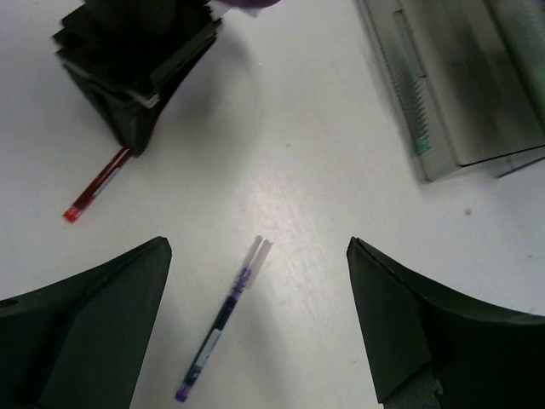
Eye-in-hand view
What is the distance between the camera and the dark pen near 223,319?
269 millimetres
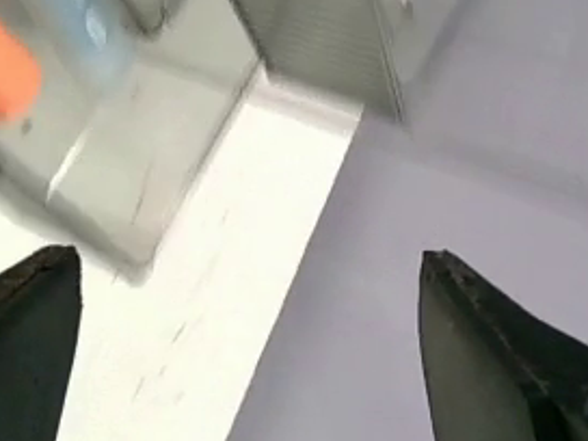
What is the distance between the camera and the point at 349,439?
723 millimetres
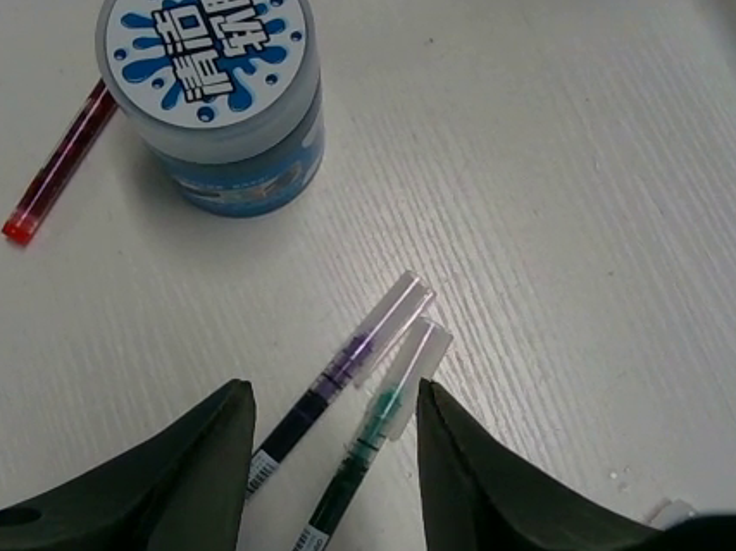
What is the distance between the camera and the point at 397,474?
238 millimetres
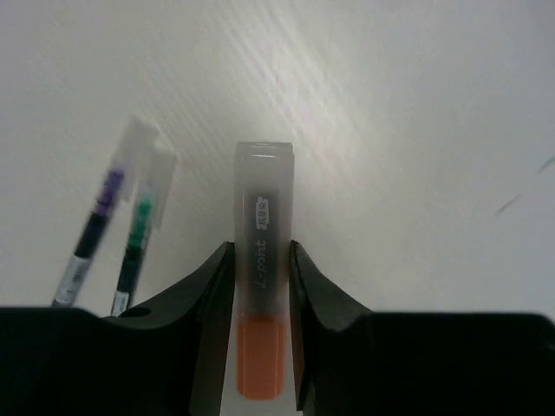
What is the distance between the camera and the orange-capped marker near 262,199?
150 millimetres
